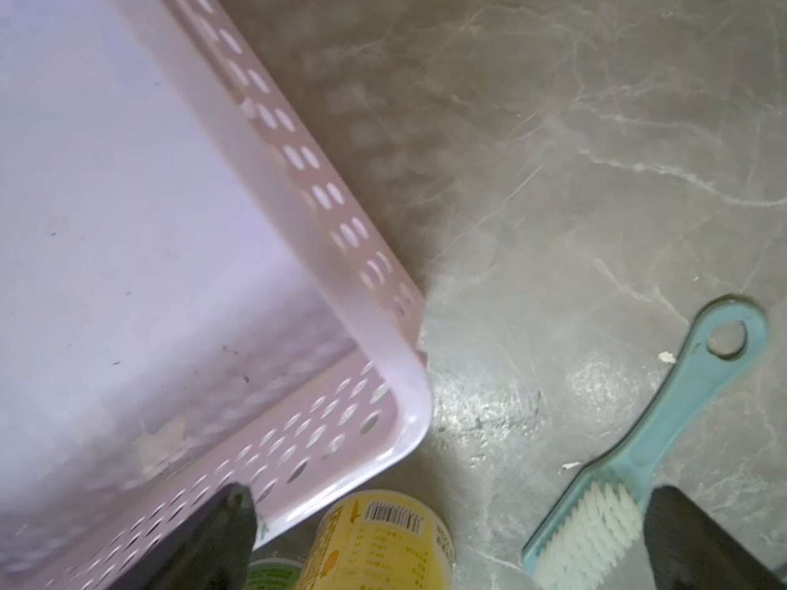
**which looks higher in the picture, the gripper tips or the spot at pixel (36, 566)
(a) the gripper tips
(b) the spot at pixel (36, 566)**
(a)

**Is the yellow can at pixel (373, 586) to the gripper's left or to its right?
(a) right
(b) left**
(b)

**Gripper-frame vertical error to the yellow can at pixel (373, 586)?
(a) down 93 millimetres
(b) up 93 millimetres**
(a)

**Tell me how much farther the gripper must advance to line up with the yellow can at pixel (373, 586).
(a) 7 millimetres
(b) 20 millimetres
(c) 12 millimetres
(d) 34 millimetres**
(d)

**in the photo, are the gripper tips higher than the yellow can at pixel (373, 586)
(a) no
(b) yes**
(b)

